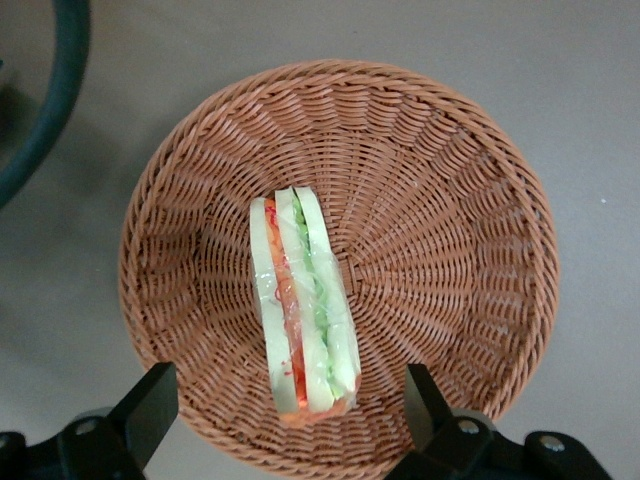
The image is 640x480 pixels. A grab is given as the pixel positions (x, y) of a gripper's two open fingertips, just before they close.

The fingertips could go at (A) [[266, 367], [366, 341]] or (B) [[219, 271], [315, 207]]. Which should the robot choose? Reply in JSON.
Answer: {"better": "A", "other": "slips"}

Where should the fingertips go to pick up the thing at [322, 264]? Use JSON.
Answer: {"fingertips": [[253, 364], [372, 323]]}

